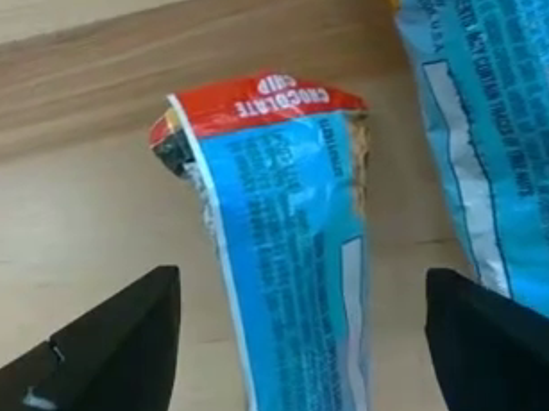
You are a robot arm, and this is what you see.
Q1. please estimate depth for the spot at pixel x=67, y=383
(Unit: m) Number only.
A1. 0.063

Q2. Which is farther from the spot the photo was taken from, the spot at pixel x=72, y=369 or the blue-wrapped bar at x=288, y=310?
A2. blue-wrapped bar at x=288, y=310

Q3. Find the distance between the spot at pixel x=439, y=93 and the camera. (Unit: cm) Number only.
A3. 9.4

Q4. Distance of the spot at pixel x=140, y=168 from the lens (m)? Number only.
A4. 0.120

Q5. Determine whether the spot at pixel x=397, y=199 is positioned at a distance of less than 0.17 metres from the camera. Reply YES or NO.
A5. YES

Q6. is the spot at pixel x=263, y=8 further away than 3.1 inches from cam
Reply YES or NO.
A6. YES

